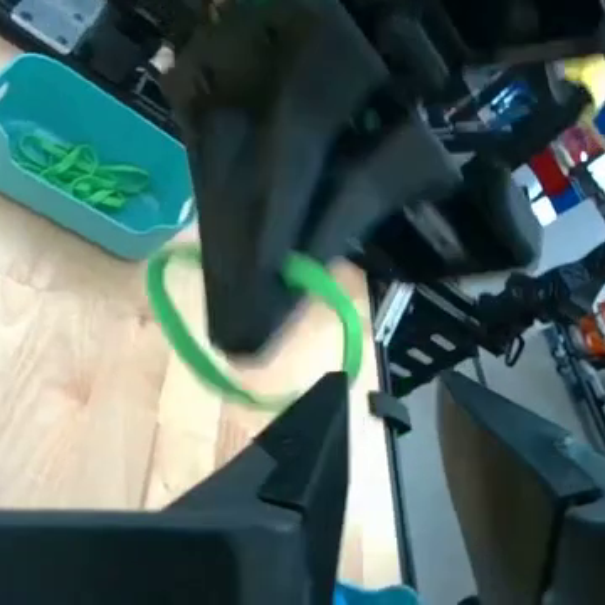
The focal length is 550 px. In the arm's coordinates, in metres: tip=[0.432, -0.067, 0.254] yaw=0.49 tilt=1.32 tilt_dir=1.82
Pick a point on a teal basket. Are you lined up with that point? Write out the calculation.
Teal basket: pixel (86, 160)
Going straight down, the gripper lands: below the picture
Error right in the picture ≈ -0.091 m
Error up in the picture ≈ 0.339 m
Picture right, in the arm's axes = (cos(yaw), sin(yaw)) = (cos(0.49), sin(0.49)) = (0.882, 0.471)
Picture up, in the arm's axes = (-sin(yaw), cos(yaw)) = (-0.471, 0.882)
Move = error right · picture right + error up · picture up = -0.091 · (0.882, 0.471) + 0.339 · (-0.471, 0.882) = (-0.240, 0.256) m
Goal = tip + move = (0.432, -0.067) + (-0.240, 0.256) = (0.192, 0.189) m
Distance to move = √((-0.240)² + 0.256²) = 0.351 m
Lined up (within 0.02 m)? 0.351 ≥ 0.02, so no
